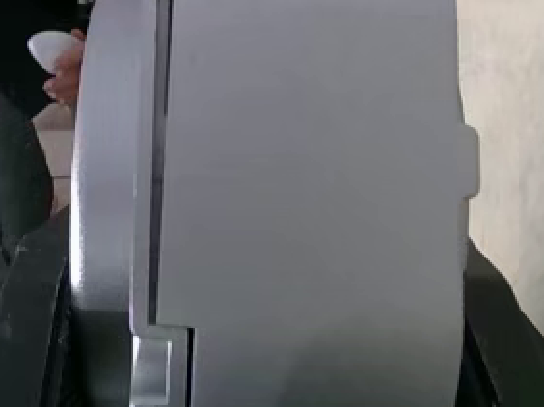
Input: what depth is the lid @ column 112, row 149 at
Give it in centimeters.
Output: Roughly 7.1 cm
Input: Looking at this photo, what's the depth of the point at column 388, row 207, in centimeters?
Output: Roughly 6.8 cm
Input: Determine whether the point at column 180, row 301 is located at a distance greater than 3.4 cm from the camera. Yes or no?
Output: Yes
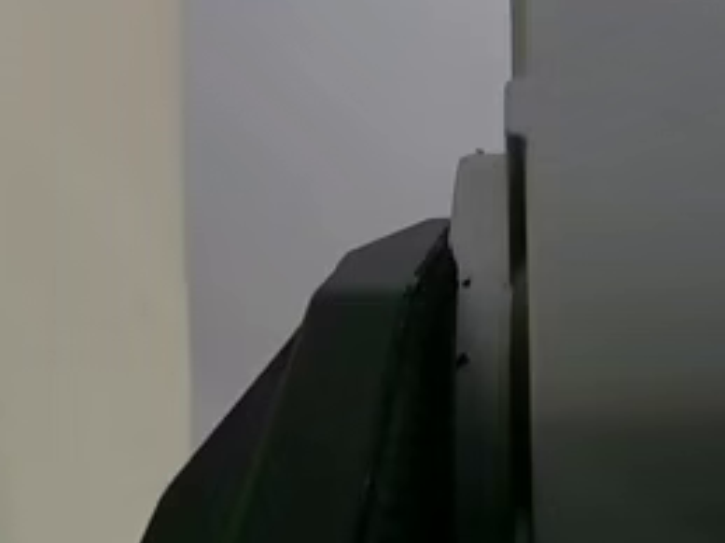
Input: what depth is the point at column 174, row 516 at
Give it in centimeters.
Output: Roughly 7.0 cm
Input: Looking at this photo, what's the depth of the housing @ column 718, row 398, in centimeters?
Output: Roughly 7.6 cm
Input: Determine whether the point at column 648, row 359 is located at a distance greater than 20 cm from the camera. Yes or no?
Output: No
